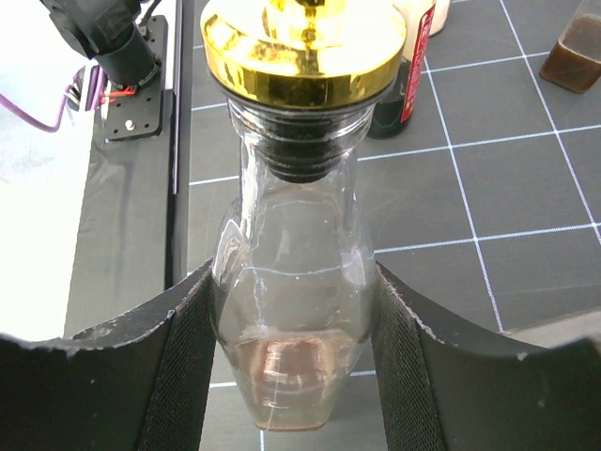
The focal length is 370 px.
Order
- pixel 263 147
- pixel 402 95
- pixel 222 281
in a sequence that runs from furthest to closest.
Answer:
pixel 402 95 > pixel 222 281 > pixel 263 147

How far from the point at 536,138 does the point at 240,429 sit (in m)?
0.404

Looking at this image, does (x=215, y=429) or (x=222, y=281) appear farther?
(x=215, y=429)

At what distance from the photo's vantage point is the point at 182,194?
41.3cm

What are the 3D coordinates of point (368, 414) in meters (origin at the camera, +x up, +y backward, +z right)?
(-0.160, -0.308, 0.056)

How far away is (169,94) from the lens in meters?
0.463

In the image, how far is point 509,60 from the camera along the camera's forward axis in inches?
16.40

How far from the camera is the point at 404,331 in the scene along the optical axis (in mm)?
90

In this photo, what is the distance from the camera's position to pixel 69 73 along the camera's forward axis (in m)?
0.512

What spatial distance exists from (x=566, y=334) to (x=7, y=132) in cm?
67.3

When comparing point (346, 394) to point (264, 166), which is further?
point (346, 394)

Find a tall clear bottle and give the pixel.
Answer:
(293, 254)

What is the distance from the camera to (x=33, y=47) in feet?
1.778

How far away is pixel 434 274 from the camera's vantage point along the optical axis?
0.343 metres

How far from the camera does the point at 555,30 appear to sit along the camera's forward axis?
42.3cm

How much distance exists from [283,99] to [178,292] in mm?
69

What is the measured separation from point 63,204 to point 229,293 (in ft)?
1.355

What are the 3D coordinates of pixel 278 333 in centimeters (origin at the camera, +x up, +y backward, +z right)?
(-3.3, -11.2, -0.7)
